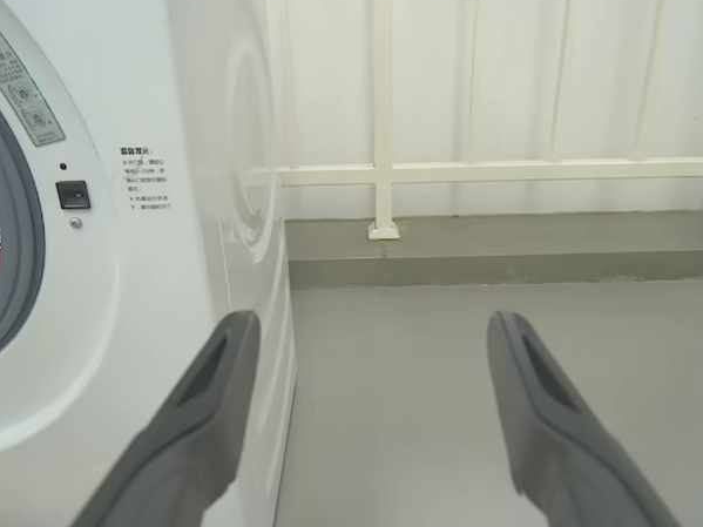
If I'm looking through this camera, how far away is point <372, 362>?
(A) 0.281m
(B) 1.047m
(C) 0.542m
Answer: (B) 1.047m
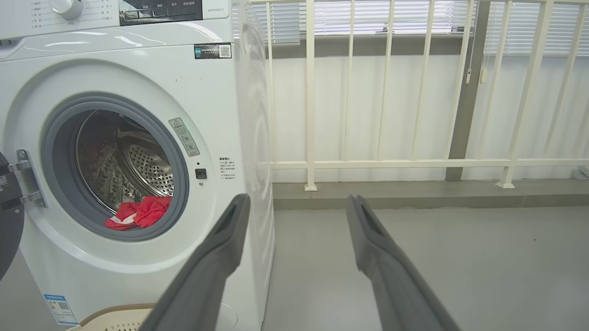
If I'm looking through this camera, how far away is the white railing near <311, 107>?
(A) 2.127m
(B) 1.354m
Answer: (B) 1.354m
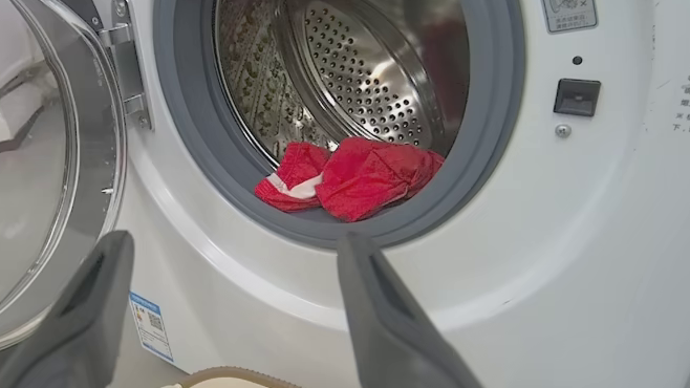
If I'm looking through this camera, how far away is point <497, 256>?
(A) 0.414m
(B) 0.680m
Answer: (A) 0.414m
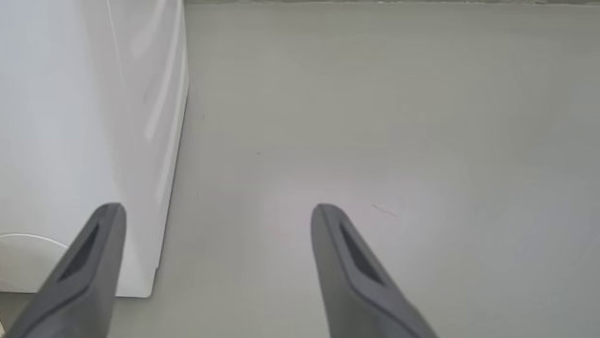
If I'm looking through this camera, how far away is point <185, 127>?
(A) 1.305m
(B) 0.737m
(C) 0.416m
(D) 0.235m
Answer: (B) 0.737m
